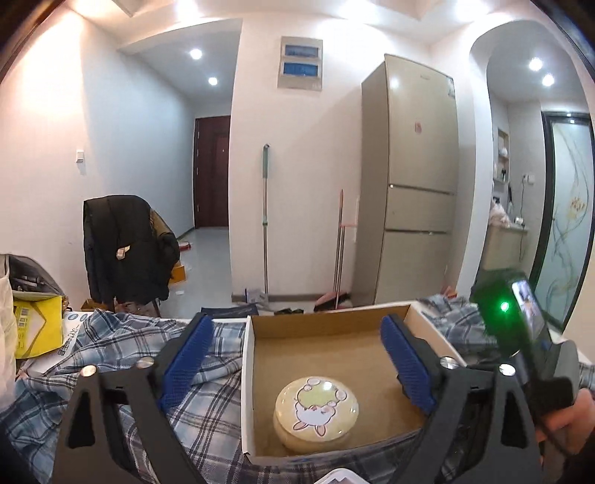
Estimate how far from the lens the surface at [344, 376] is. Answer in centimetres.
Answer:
~23.6 centimetres
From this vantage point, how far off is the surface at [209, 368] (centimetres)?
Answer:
~23.7 centimetres
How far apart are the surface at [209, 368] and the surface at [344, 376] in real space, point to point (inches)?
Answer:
~6.4 inches
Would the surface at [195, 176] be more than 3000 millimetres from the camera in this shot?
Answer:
yep
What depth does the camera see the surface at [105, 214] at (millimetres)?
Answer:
~947 millimetres
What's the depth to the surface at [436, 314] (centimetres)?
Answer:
~36.4 centimetres
